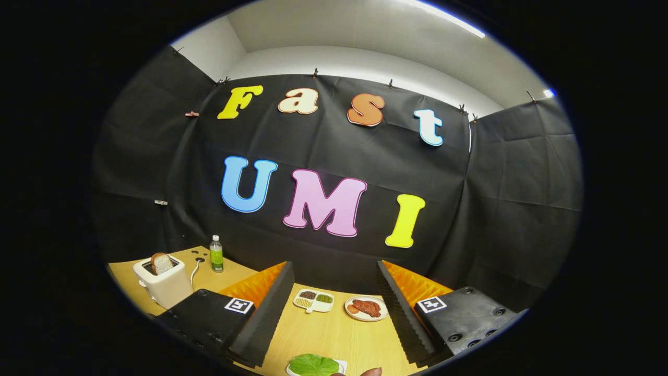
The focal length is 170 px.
* **measured distance the green bottle at (216, 254) to the spot at pixel (408, 85):** 158.8cm
* **the spot at pixel (320, 115) observed depth:** 81.7cm
* **the spot at pixel (460, 187) depth (from camera):** 81.0cm
